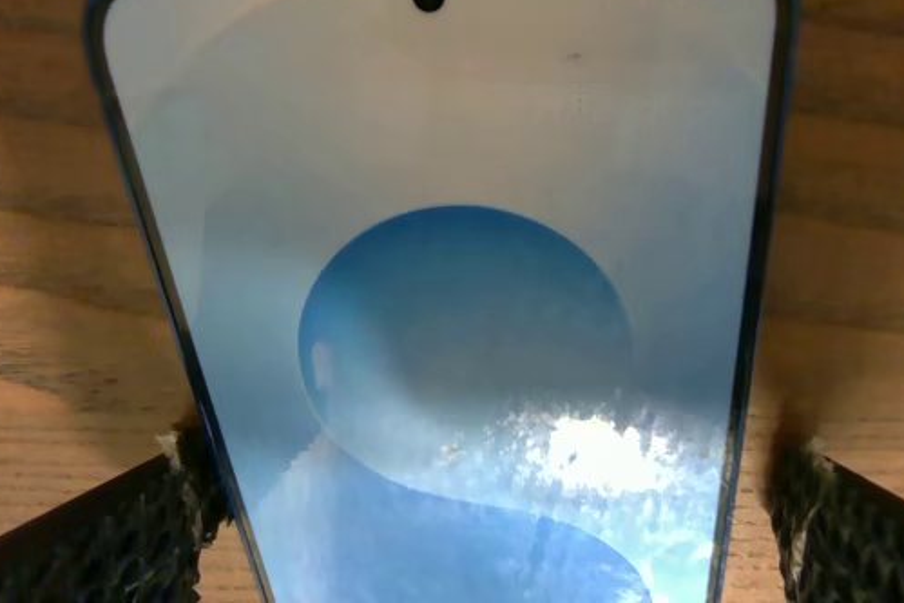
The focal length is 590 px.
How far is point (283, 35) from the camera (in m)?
0.069
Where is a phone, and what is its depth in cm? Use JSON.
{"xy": [448, 140], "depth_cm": 7.3}
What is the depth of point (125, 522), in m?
0.077
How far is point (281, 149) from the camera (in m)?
0.074
